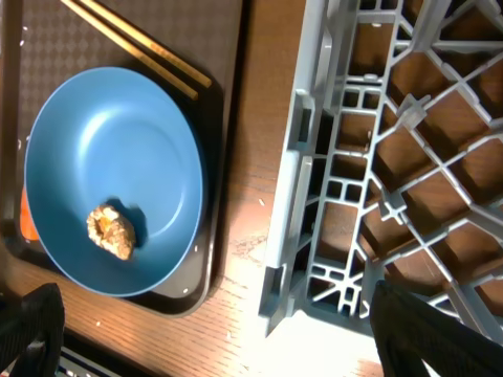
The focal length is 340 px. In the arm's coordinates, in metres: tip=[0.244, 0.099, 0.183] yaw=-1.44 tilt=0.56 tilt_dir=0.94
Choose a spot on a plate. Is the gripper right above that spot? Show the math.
Plate: at (114, 167)
Going straight down, the gripper lands at: (318, 220)
Offset right in the image ≈ -0.206 m
Offset up in the image ≈ 0.040 m
Image right, in the arm's axes = (cos(yaw), sin(yaw)) = (cos(-1.44), sin(-1.44)) = (0.130, -0.991)
Image up, in the arm's axes = (-sin(yaw), cos(yaw)) = (0.991, 0.130)
Move = offset right × image right + offset up × image up = -0.206 × (0.130, -0.991) + 0.040 × (0.991, 0.130) = (0.013, 0.209) m
Target = tip + move = (0.244, 0.099) + (0.013, 0.209) = (0.257, 0.308) m
Distance to move = √(0.013² + 0.209²) = 0.209 m
Lined up (within 0.02 m)? 0.209 ≥ 0.02, so no
